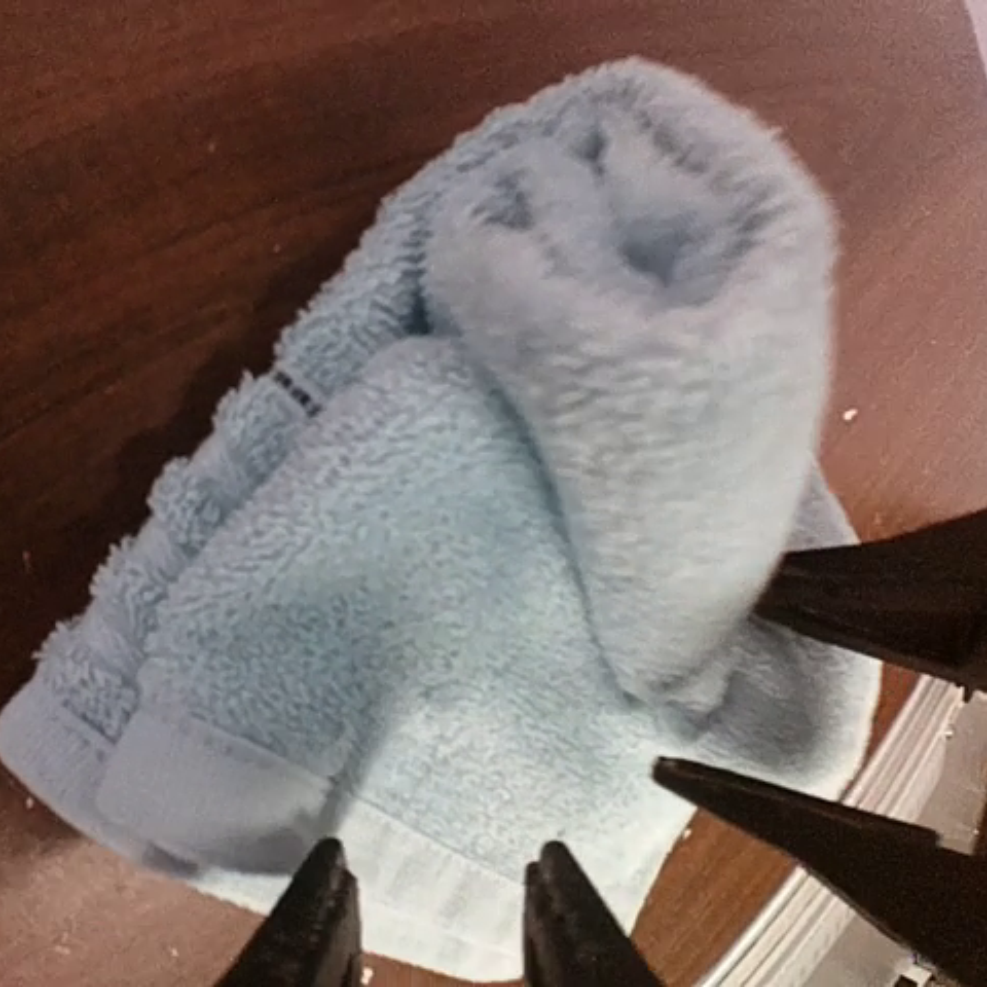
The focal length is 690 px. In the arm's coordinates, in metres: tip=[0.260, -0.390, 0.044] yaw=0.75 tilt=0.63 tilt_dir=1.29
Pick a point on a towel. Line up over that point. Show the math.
Towel: at (447, 576)
Spot straight below the gripper: (391, 824)
Error right in the picture ≈ 0.007 m
Error up in the picture ≈ 0.043 m
Picture right, in the arm's axes = (cos(yaw), sin(yaw)) = (cos(0.75), sin(0.75)) = (0.732, 0.682)
Picture up, in the arm's axes = (-sin(yaw), cos(yaw)) = (-0.682, 0.732)
Move = error right × picture right + error up × picture up = 0.007 × (0.732, 0.682) + 0.043 × (-0.682, 0.732) = (-0.024, 0.036) m
New position = tip + move = (0.260, -0.390) + (-0.024, 0.036) = (0.236, -0.354) m
Distance to move = √((-0.024)² + 0.036²) = 0.043 m
Lined up already (within 0.02 m)? 0.043 ≥ 0.02, so no
